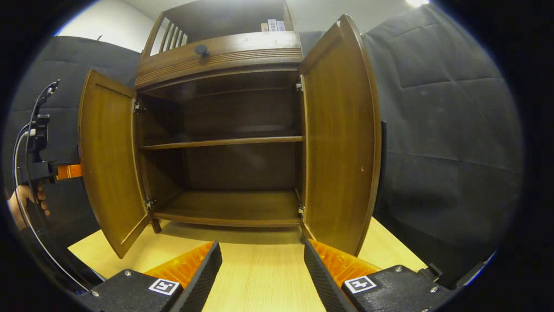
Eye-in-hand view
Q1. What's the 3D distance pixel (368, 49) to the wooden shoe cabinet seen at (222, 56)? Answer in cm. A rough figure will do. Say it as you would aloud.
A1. ninety-nine centimetres

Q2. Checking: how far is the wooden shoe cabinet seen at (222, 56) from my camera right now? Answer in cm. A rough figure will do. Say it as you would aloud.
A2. forty-two centimetres

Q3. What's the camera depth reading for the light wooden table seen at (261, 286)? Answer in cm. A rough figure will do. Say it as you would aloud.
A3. thirty-two centimetres

